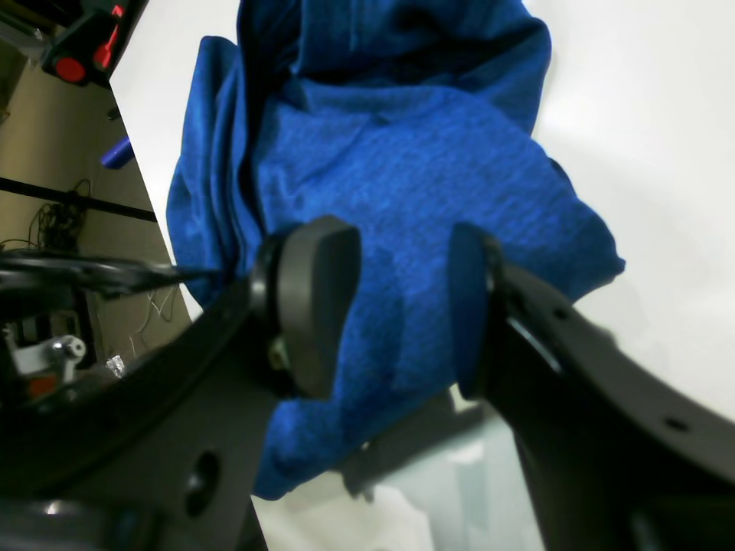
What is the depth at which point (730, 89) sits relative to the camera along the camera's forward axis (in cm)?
11.1

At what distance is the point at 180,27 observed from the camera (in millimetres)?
346

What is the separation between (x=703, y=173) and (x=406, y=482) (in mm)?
157

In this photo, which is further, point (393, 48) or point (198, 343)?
point (393, 48)

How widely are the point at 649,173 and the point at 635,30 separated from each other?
0.049 meters

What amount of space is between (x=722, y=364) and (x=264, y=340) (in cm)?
12.3

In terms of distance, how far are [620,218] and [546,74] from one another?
0.060m

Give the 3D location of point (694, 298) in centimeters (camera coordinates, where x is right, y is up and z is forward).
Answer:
(9.6, -0.7, 11.3)

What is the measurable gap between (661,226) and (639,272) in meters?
0.015

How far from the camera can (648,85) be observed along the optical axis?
4.90 inches

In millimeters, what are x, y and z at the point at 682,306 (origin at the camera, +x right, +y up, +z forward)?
(94, -9, 115)

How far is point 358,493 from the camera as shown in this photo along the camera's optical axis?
0.629 ft

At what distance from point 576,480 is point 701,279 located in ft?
0.289

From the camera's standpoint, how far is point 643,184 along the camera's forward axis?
0.405ft

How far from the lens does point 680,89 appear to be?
119 millimetres

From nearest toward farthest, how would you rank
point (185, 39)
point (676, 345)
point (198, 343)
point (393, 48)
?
1. point (198, 343)
2. point (676, 345)
3. point (393, 48)
4. point (185, 39)

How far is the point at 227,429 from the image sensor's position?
0.245ft

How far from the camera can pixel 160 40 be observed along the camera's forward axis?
1.204 ft

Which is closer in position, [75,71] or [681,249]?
[681,249]

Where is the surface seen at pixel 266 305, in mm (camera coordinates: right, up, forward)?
(-19, -6, 84)

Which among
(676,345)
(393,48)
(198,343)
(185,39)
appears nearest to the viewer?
(198,343)

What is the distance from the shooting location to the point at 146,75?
0.380 meters
